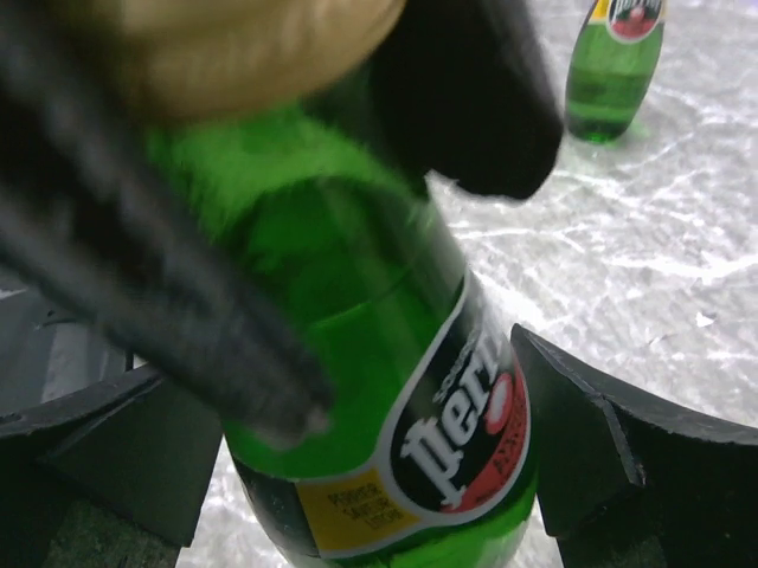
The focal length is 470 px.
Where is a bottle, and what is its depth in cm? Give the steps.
Location: (617, 50)
Endpoints: (573, 58), (651, 76)
Apparent size = sqrt((651 - 573)**2 + (76 - 58)**2) = 80 px
Physical size ~ 6.4 cm
Distance = focal length * physical size / apparent size = 470 * 6.4 / 80 = 37.6 cm
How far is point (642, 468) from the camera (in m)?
0.07
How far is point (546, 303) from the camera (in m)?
0.35
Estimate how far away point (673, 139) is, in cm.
42.3
